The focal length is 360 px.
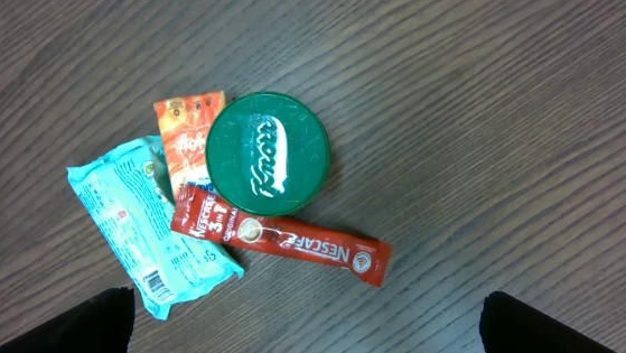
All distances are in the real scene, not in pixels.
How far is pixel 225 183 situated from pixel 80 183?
13.1 centimetres

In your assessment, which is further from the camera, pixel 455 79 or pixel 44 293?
pixel 44 293

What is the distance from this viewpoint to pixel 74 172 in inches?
10.13

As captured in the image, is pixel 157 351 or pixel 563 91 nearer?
pixel 563 91

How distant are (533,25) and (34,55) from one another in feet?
1.23

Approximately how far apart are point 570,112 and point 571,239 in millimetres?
93

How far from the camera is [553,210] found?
0.879 feet

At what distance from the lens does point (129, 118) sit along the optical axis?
10.88 inches

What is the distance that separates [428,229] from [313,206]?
0.289 ft

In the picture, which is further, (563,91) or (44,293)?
(44,293)

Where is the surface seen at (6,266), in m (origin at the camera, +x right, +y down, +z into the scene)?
(-0.248, 0.072, 0.289)

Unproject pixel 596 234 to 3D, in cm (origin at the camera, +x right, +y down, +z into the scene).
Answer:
(20.9, 4.3, 26.8)

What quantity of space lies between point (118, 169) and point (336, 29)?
0.19 meters

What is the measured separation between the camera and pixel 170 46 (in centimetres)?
27.1

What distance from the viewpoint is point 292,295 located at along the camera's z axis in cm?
28.0

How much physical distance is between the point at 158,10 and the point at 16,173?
171mm

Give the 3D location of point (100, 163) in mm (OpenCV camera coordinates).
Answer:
(-151, -10, 255)

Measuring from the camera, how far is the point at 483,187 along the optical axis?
0.882 ft

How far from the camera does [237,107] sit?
0.19 m

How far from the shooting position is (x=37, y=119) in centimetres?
28.0

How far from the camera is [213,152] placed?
193 mm
